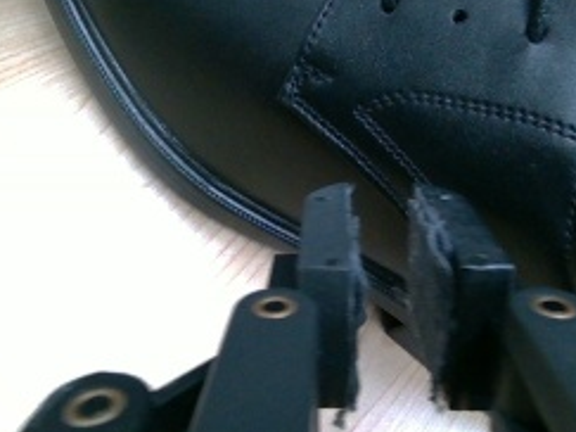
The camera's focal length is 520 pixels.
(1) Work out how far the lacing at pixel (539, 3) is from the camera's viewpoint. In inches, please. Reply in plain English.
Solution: The depth is 4.3 in.
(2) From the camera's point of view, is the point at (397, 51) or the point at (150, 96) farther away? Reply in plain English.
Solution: Farther: the point at (150, 96)
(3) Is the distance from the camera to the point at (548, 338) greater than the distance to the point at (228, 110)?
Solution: No
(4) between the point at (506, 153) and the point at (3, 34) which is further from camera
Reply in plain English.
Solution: The point at (3, 34), by depth.
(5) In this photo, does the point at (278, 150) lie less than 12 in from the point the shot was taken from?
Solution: Yes
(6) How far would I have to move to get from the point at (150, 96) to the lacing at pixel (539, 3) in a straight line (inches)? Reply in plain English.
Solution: It's about 4.3 in.
